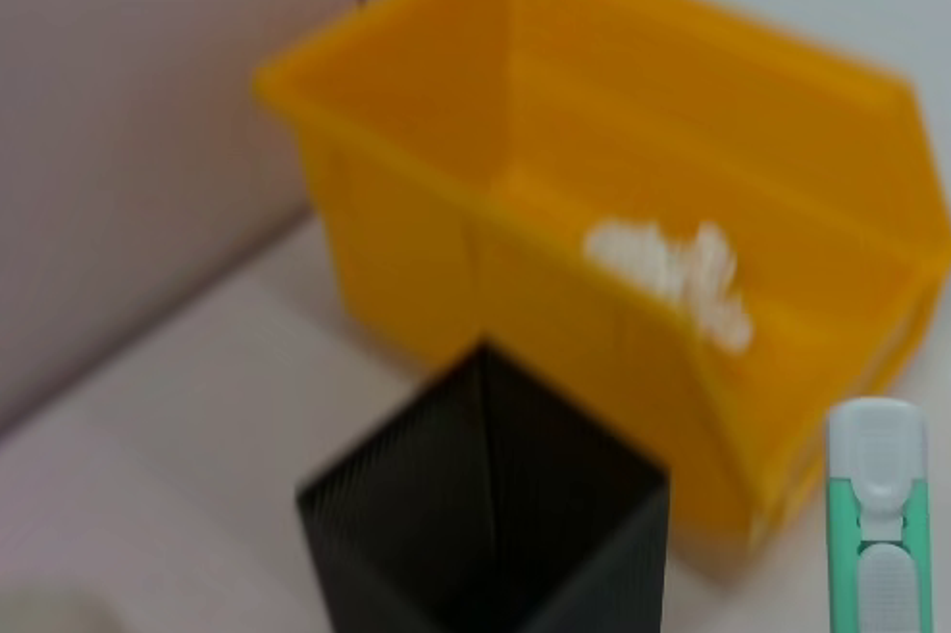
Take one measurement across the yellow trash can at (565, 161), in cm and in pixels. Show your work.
Physical size: about 23.7 cm
Edge pixels: (344, 18), (895, 375)
Size in pixels = sqrt((895 - 344)^2 + (375 - 18)^2) = 657 px
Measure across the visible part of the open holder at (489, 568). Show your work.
Physical size: about 9.3 cm
Edge pixels: (308, 545), (665, 545)
Size in pixels = 665 - 308 = 357 px
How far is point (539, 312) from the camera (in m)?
0.374
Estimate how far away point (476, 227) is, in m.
0.365
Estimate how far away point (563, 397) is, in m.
0.320
